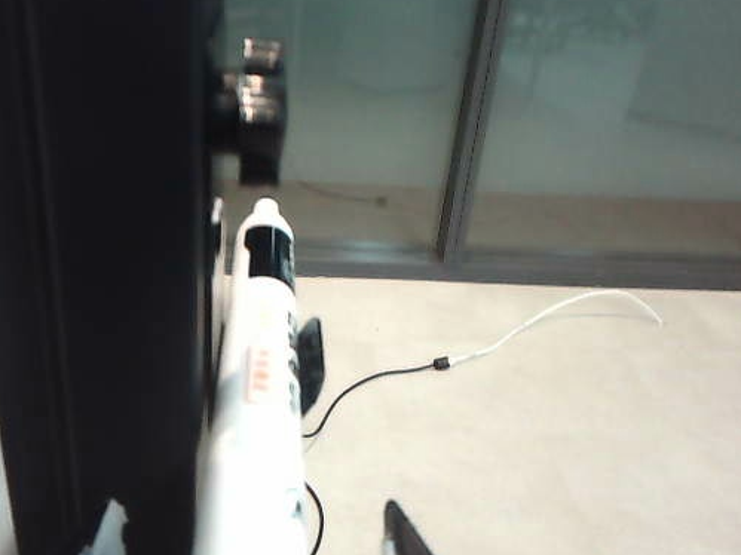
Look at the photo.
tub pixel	no tub in view
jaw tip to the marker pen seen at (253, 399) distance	1.8 cm
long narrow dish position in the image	no long narrow dish in view
